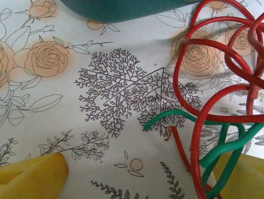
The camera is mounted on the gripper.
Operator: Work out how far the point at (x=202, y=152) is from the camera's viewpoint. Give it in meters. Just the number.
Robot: 0.104
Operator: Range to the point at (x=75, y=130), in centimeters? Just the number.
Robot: 9.8
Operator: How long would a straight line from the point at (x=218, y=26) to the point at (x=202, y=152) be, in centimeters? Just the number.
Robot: 10.0
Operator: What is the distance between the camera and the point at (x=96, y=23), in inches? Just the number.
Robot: 4.6
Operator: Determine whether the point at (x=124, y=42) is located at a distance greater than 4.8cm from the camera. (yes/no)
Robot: yes
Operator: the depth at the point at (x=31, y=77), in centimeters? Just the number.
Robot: 10.3
